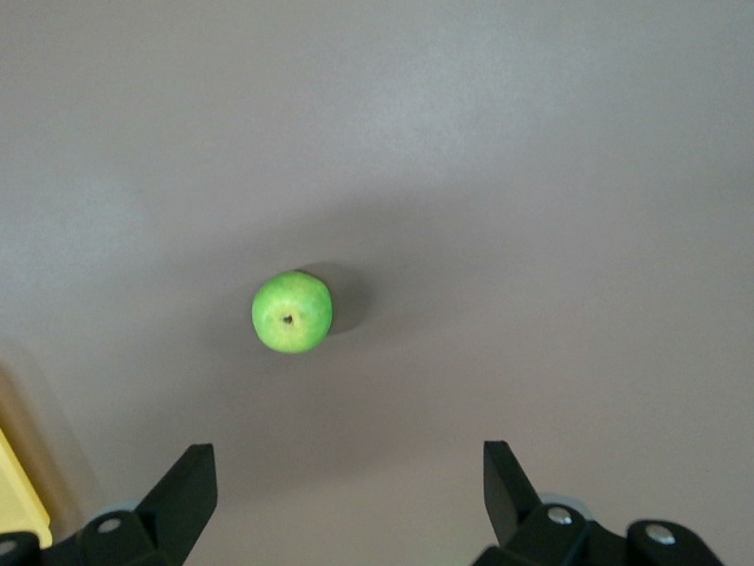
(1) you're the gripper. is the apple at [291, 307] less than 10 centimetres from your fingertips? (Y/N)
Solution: N
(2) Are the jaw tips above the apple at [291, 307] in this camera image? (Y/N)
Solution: N
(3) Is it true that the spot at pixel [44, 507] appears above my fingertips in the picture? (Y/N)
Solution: N
